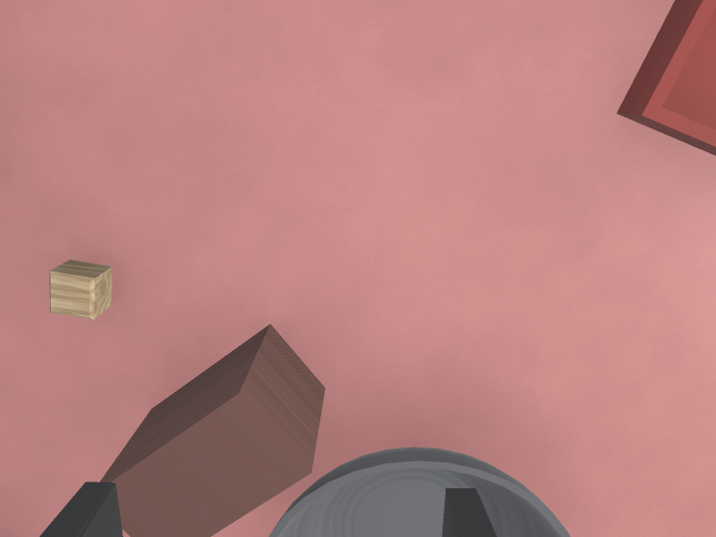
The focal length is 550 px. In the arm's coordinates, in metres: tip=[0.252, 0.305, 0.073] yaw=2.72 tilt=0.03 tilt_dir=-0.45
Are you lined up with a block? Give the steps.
Block: pixel (221, 443)
Going straight down, the gripper lands at: (323, 330)
Offset right in the image ≈ -0.029 m
Offset up in the image ≈ -0.016 m
Image right, in the arm's axes = (cos(yaw), sin(yaw)) = (cos(2.72), sin(2.72)) = (-0.912, 0.409)
Image up, in the arm's axes = (-sin(yaw), cos(yaw)) = (-0.409, -0.912)
Move = offset right × image right + offset up × image up = -0.029 × (-0.912, 0.409) + (-0.016) × (-0.409, -0.912) = (0.033, 0.003) m
Goal = tip + move = (0.252, 0.305) + (0.033, 0.003) = (0.285, 0.308) m
Length of the move = √(0.033² + 0.003²) = 0.033 m
Lined up (within 0.02 m)? 0.033 ≥ 0.02, so no
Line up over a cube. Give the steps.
Cube: pixel (81, 288)
Going straight down, the gripper lands at: (323, 330)
Offset right in the image ≈ -0.090 m
Offset up in the image ≈ 0.022 m
Image right, in the arm's axes = (cos(yaw), sin(yaw)) = (cos(2.72), sin(2.72)) = (-0.912, 0.409)
Image up, in the arm's axes = (-sin(yaw), cos(yaw)) = (-0.409, -0.912)
Move = offset right × image right + offset up × image up = -0.090 × (-0.912, 0.409) + 0.022 × (-0.409, -0.912) = (0.073, -0.057) m
Goal = tip + move = (0.252, 0.305) + (0.073, -0.057) = (0.325, 0.248) m
Length of the move = √(0.073² + (-0.057)²) = 0.093 m
Lined up to begin with (within 0.02 m)? 0.093 ≥ 0.02, so no
